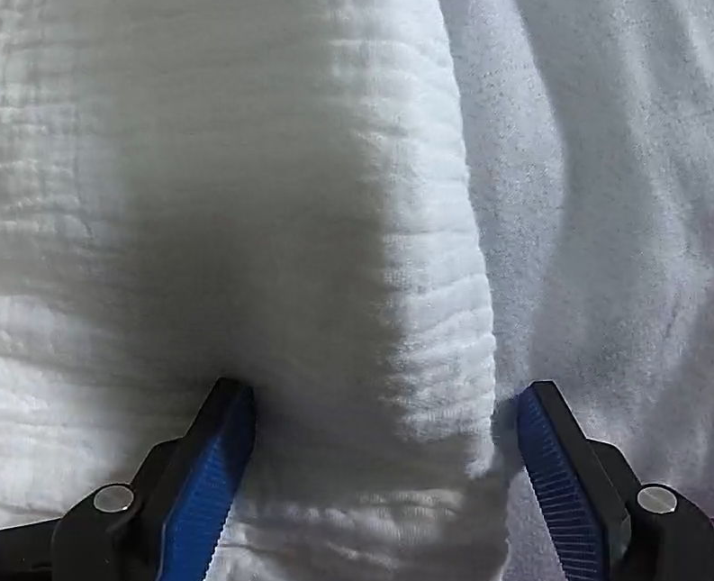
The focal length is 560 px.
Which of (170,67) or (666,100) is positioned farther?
(666,100)

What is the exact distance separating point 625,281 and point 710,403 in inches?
1.57

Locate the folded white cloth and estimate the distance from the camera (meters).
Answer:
(43,69), 0.096 meters

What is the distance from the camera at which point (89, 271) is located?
0.336 feet

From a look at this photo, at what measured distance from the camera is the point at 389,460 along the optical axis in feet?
0.33

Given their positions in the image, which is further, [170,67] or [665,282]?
[665,282]

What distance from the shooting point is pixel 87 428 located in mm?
108

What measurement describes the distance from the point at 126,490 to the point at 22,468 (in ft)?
0.17

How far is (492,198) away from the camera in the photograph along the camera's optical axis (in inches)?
4.56

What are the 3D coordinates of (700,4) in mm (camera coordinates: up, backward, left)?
(76, -113, -92)

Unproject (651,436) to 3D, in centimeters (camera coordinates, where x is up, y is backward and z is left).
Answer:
(-3.6, -11.4, -6.9)

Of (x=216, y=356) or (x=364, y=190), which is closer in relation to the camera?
(x=364, y=190)

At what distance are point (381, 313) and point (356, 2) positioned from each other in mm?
50

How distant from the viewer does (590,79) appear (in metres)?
0.11

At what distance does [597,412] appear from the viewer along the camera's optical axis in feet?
0.38

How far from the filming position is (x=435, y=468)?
3.89 inches

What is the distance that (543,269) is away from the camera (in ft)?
0.38

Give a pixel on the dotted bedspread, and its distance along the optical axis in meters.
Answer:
[700,42], 0.113 meters

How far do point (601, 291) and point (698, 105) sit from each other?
55 millimetres
